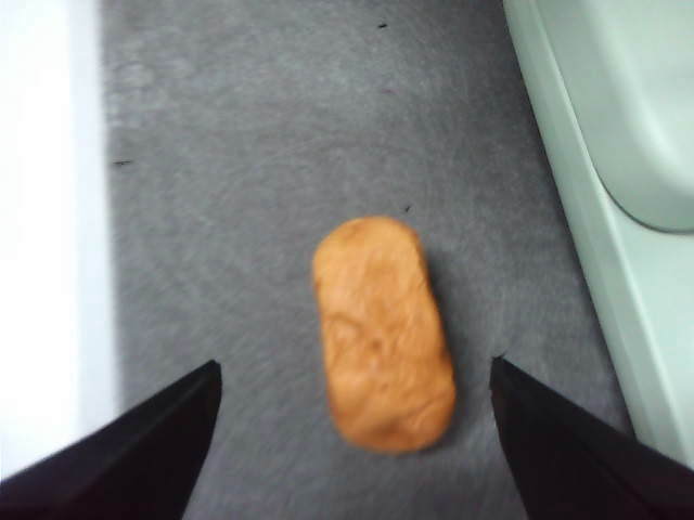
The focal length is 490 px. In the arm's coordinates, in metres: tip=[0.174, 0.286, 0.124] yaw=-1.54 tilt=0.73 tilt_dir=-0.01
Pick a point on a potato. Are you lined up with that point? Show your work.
Potato: pixel (382, 330)
Going straight down, the gripper lands at: (351, 396)
Gap right in the picture ≈ 0.012 m
Gap up in the picture ≈ 0.024 m
Picture right, in the arm's axes = (cos(yaw), sin(yaw)) = (cos(-1.54), sin(-1.54)) = (0.031, -1.000)
Picture up, in the arm's axes = (-sin(yaw), cos(yaw)) = (1.000, 0.031)
Move = gap right × picture right + gap up × picture up = 0.012 × (0.031, -1.000) + 0.024 × (1.000, 0.031) = (0.024, -0.011) m
Goal = tip + move = (0.174, 0.286) + (0.024, -0.011) = (0.198, 0.275) m
Distance to move = √(0.024² + (-0.011)²) = 0.026 m
Lined up (within 0.02 m)? 0.026 ≥ 0.02, so no
